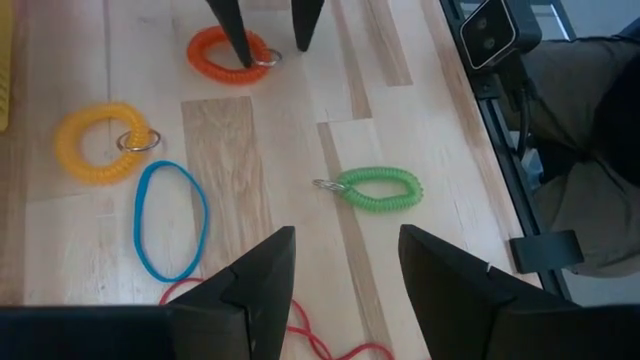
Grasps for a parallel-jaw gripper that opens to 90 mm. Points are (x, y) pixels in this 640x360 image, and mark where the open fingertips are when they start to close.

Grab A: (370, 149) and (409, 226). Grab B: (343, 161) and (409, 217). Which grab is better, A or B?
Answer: A

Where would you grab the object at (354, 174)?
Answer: [[376, 228], [382, 153]]

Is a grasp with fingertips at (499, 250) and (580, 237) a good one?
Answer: Yes

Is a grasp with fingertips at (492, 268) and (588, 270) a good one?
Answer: No

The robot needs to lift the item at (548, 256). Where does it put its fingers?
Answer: [[495, 254], [588, 249]]

